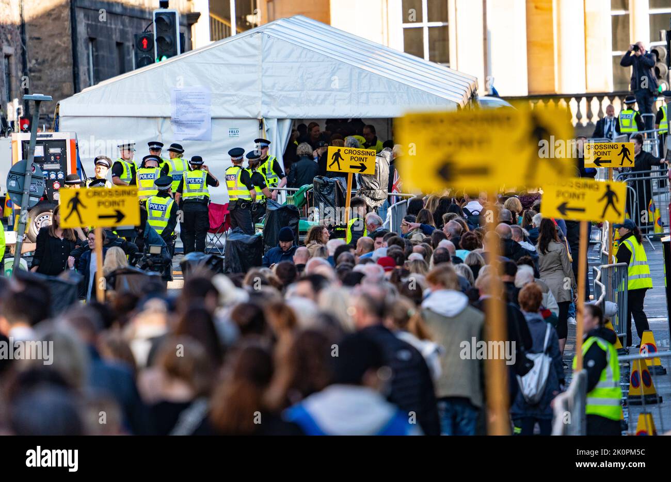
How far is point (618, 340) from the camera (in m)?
12.453
